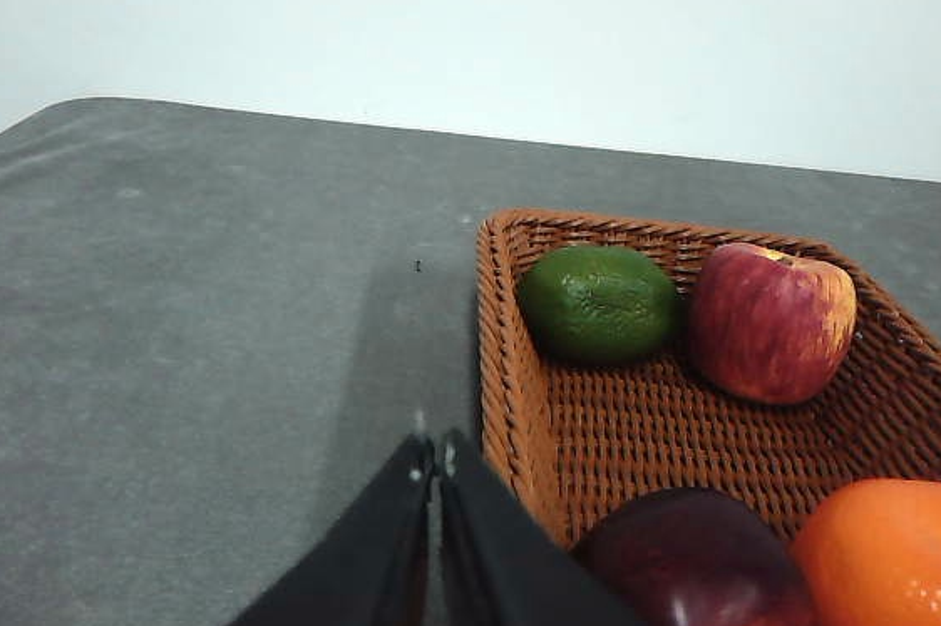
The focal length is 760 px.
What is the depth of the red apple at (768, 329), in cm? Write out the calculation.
Actual size ≈ 6.7 cm
Opposite edges: (752, 399), (786, 254)
Size in the image = sqrt((786 - 752)^2 + (399 - 254)^2) = 149 px
Depth = focal length * actual size / size in the image = 760 * 6.7 / 149 = 34.2 cm
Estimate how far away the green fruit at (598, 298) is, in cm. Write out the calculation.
Actual size ≈ 5.6 cm
Opposite edges: (598, 246), (598, 362)
Size in the image = 362 - 246 = 116 px
Depth = focal length * actual size / size in the image = 760 * 5.6 / 116 = 36.7 cm
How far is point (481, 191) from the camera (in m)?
0.608
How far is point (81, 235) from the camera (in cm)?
47.3
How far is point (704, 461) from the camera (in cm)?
32.5
